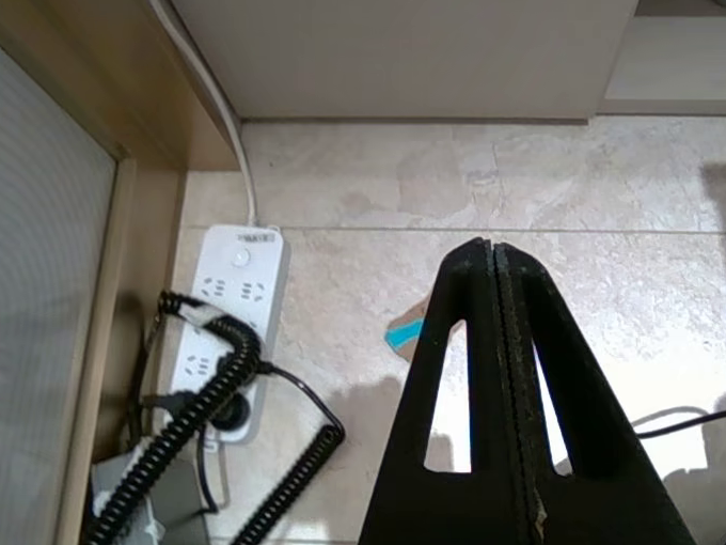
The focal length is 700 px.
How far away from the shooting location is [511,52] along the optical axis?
26.41 inches

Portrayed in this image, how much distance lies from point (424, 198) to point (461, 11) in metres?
0.23

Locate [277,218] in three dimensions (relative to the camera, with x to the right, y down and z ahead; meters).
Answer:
(-0.096, -0.061, 0.808)

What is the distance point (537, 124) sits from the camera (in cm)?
79.8

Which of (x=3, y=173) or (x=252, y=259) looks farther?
(x=252, y=259)

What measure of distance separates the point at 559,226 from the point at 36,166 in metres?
0.51

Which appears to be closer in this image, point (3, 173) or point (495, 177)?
point (3, 173)

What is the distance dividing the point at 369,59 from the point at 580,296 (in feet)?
1.08

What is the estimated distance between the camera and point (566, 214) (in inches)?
30.01

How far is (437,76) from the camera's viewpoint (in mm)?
720

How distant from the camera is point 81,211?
0.67 metres

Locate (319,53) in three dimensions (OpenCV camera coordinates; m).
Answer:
(-0.041, -0.214, 0.699)

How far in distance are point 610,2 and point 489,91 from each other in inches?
6.66

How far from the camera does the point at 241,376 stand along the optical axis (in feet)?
2.11

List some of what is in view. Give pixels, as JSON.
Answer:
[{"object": "scrap", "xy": [409, 328]}]

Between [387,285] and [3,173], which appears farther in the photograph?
[387,285]

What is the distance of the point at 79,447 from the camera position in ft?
2.13

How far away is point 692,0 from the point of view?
2.531ft
